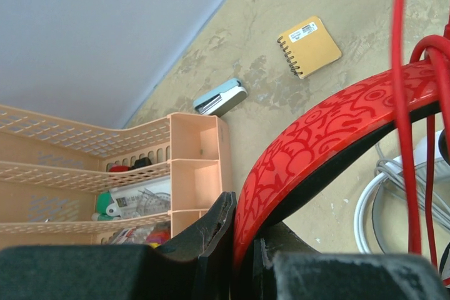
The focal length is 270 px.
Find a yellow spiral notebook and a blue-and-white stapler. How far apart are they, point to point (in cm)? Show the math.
Yellow spiral notebook: pixel (307, 45), depth ~ 47.8 cm
Blue-and-white stapler: pixel (217, 101), depth ~ 50.2 cm
Offset across the image ~ 19.1 cm
Depth offset = 50.2 - 47.8 = 2.4 cm
Straight-line distance = sqrt(offset across the image**2 + depth offset**2) = sqrt(19.1**2 + 2.4**2) = 19.3 cm
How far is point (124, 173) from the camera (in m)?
0.453
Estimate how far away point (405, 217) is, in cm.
36.0
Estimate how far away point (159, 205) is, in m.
0.489
